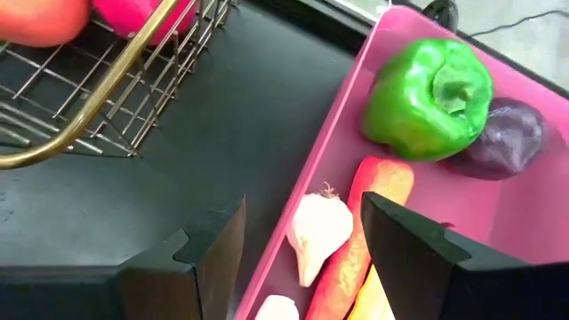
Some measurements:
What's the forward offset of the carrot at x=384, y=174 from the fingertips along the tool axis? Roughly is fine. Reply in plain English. The forward offset of the carrot at x=384, y=174 from the gripper's fingertips along the tool axis is 0.09 m.
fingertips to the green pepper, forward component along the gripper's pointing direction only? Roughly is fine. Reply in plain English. Along the tool axis, the green pepper sits beyond the tool tip by 0.08 m.
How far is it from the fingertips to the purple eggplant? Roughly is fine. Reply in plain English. The gap from the gripper tips to the purple eggplant is around 0.17 m.
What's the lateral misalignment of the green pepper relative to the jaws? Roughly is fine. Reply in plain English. Relative to the jaws, the side-to-side position of the green pepper is 0.08 m to the right.
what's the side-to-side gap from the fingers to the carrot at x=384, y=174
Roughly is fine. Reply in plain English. The lateral move that lines the hand up with the carrot at x=384, y=174 is 0.06 m to the right.
